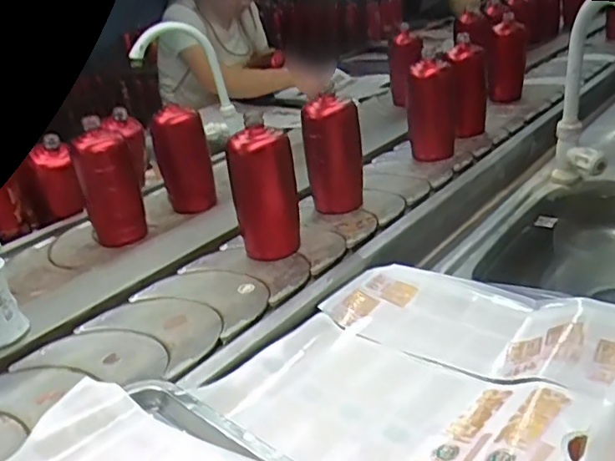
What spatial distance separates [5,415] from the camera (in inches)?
22.27

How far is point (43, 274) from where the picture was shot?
853 mm

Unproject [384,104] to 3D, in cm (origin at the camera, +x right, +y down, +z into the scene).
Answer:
(21.2, -34.6, 162.4)

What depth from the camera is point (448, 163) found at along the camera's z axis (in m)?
1.09

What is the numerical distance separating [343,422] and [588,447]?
197 mm

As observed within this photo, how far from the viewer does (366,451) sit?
48.1 centimetres

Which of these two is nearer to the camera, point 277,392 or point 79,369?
point 277,392

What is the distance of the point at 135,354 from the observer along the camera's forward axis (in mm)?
637

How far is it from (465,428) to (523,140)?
0.78 meters

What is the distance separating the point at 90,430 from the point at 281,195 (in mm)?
384

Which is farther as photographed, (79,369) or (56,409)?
(79,369)

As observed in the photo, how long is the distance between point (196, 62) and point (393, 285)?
1.37 metres

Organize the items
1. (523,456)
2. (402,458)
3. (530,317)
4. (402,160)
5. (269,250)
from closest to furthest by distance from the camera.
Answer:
(523,456)
(402,458)
(530,317)
(269,250)
(402,160)

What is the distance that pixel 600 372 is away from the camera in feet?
1.60

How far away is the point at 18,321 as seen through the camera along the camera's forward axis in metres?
0.67

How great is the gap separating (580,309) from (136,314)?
486 millimetres

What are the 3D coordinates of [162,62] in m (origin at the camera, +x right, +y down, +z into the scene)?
(-0.488, -0.567, 1.990)

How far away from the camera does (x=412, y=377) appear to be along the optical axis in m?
0.56

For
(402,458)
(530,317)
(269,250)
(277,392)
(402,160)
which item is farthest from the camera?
(402,160)

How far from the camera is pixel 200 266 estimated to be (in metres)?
0.81

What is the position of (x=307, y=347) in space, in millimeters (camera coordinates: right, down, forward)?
(0, 121, 615)

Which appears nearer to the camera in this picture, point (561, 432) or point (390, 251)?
point (561, 432)

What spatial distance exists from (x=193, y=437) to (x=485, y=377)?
26.4 centimetres
